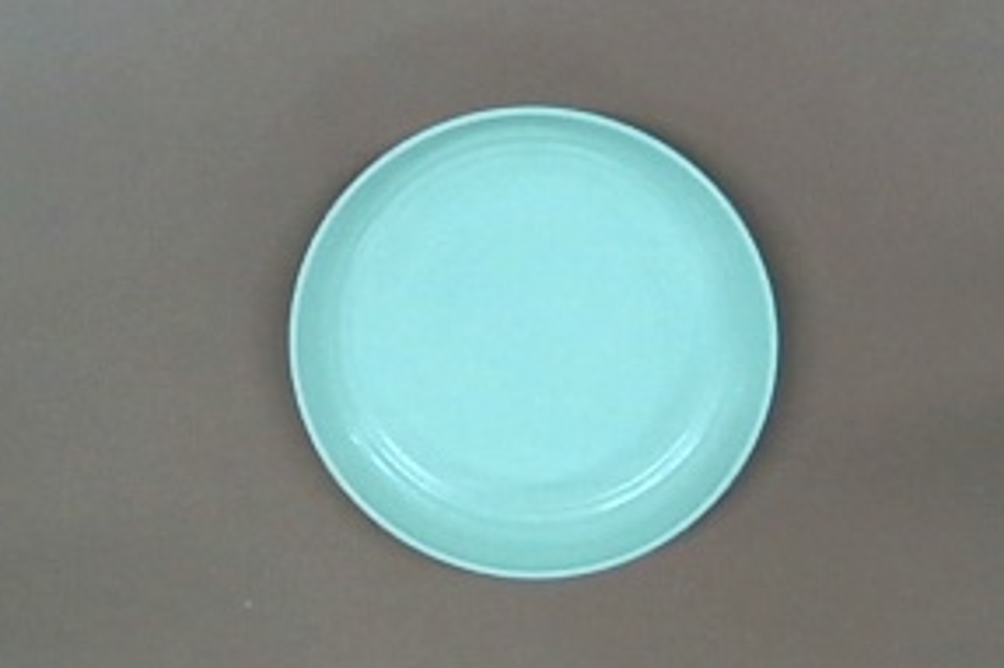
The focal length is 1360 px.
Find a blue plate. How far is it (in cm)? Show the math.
Location: (536, 330)
Opposite edges: (292, 342), (778, 342)
Apparent size = 778 − 292 = 486 px
Actual size ≈ 19.8 cm
Distance = focal length × actual size / apparent size = 1360 × 19.8 / 486 = 55.4 cm
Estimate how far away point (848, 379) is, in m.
0.574
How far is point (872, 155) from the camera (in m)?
0.555
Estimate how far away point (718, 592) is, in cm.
59.4
